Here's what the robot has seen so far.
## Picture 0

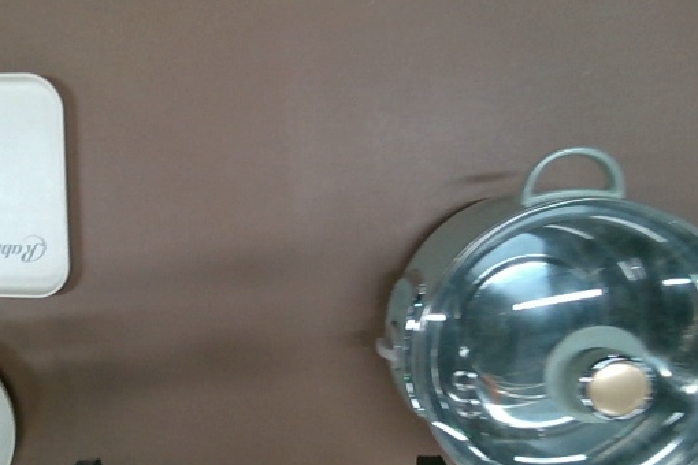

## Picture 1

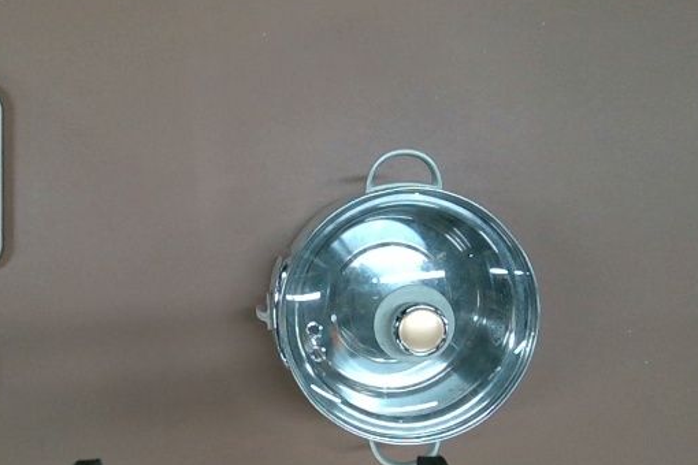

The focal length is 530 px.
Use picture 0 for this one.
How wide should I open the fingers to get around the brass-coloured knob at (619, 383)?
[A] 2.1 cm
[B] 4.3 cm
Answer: B
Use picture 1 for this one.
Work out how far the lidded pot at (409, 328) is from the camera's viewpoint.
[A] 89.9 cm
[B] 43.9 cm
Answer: B
